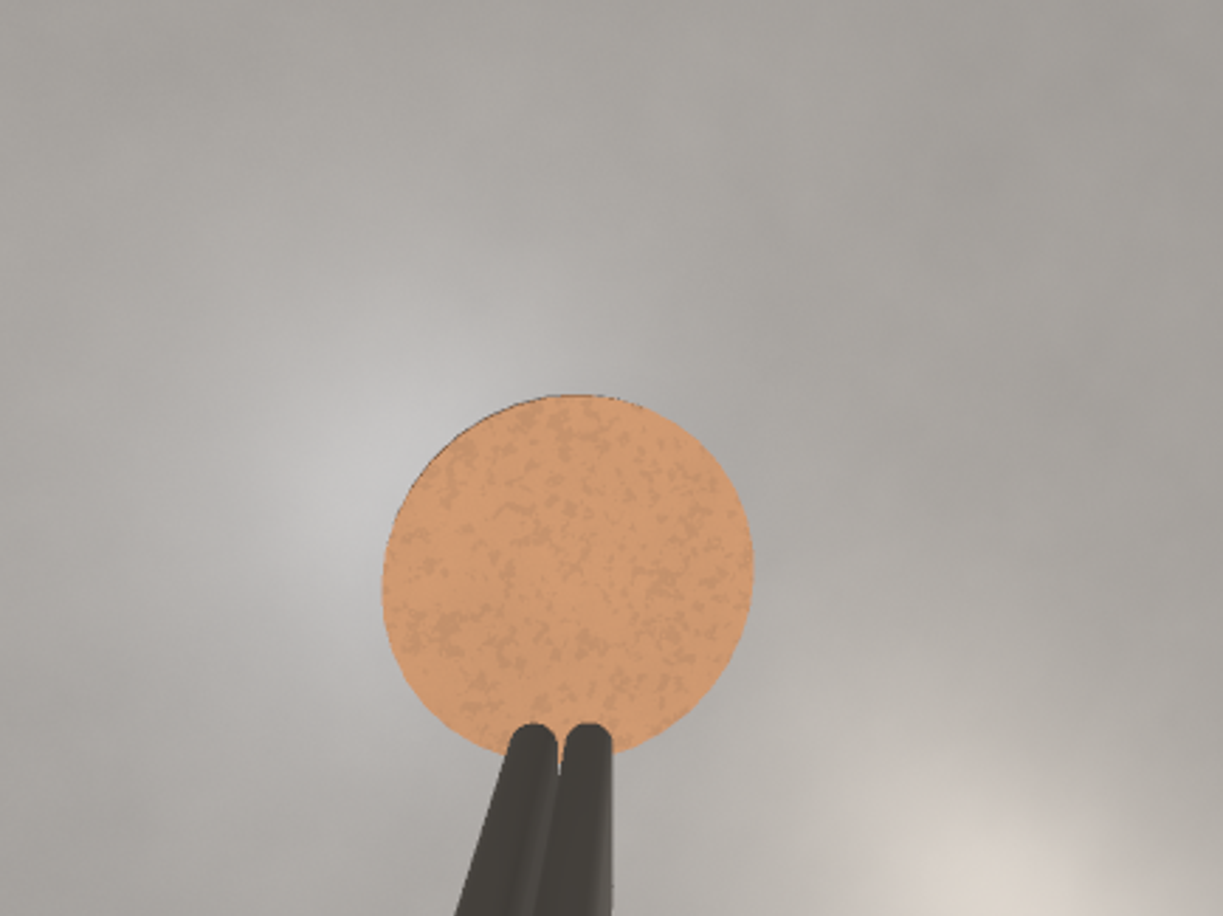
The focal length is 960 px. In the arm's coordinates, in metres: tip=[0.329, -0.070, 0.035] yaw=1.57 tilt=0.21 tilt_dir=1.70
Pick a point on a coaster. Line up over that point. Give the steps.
Coaster: at (567, 573)
Spot straight below the gripper: (501, 566)
Error right in the picture ≈ 0.016 m
Error up in the picture ≈ -0.002 m
Picture right, in the arm's axes = (cos(yaw), sin(yaw)) = (cos(1.57), sin(1.57)) = (0.001, 1.000)
Picture up, in the arm's axes = (-sin(yaw), cos(yaw)) = (-1.000, 0.001)
Move = error right × picture right + error up × picture up = 0.016 × (0.001, 1.000) + (-0.002) × (-1.000, 0.001) = (0.002, 0.016) m
Target = tip + move = (0.329, -0.070) + (0.002, 0.016) = (0.331, -0.054) m
Length of the move = √(0.002² + 0.016²) = 0.016 m
Already lined up (within 0.02 m)? 0.016 < 0.02, so yes
